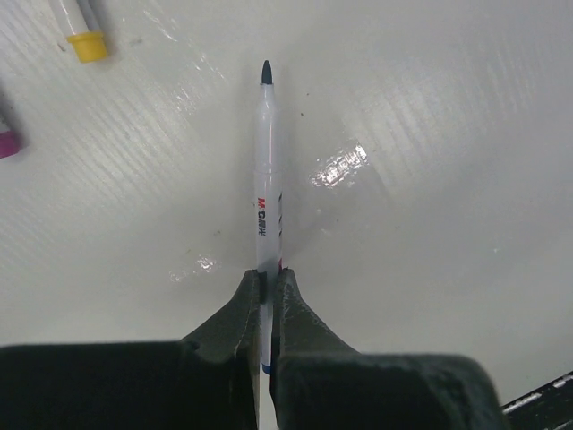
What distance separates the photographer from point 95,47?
108 mm

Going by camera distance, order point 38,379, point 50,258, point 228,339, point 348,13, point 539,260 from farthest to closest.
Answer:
point 539,260 > point 50,258 > point 348,13 > point 228,339 > point 38,379

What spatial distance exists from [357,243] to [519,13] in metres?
0.106

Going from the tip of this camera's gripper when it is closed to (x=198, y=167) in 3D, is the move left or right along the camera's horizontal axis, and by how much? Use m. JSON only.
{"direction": "left", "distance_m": 0.028}

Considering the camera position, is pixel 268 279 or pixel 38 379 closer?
pixel 38 379

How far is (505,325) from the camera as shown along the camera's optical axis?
0.642 ft

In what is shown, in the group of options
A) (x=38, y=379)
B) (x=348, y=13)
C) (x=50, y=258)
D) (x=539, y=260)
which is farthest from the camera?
(x=539, y=260)

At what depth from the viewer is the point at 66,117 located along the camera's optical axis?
12.1 cm

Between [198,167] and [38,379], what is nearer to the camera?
[38,379]

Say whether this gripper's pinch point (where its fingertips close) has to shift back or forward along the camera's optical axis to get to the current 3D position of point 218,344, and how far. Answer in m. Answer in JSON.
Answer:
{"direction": "back", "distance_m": 0.074}

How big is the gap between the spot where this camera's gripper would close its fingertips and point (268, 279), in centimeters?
1.5

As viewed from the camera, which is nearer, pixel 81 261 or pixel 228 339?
pixel 228 339

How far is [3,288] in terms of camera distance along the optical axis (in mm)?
145

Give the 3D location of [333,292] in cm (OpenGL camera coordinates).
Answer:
(2.1, -3.6, -16.9)

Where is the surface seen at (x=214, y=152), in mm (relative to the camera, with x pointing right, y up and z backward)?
(-29, 25, -133)

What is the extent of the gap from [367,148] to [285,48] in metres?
0.049

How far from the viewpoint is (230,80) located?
123 millimetres

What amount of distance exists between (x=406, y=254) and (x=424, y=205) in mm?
26

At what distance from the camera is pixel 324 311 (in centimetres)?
17.3

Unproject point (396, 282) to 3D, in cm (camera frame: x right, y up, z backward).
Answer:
(5.2, -3.2, -17.1)

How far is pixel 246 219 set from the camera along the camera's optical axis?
0.479 feet

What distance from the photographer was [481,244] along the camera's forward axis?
0.168 m

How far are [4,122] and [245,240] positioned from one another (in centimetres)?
9.5

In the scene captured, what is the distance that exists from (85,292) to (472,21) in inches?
7.43

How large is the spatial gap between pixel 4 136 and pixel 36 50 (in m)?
0.031

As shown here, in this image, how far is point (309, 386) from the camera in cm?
3.2

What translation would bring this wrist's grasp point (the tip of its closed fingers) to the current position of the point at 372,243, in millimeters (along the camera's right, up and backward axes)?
(45, 13, -11)
